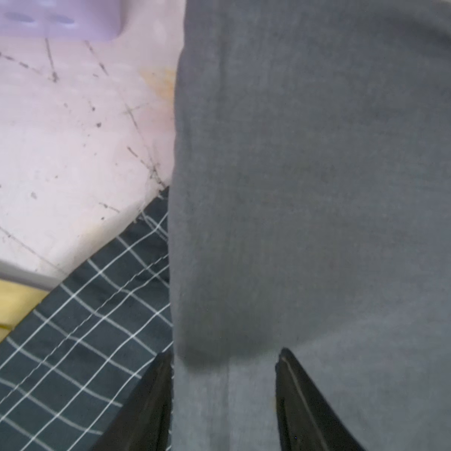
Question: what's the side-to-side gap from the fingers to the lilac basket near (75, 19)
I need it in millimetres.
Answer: 56 mm to the left.

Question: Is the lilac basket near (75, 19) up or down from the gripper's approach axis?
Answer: Up.

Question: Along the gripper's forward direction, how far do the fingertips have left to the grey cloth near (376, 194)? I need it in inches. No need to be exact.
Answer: 2 in.

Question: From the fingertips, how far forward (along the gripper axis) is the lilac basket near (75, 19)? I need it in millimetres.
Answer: 54 mm.

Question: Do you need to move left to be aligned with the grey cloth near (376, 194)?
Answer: No.

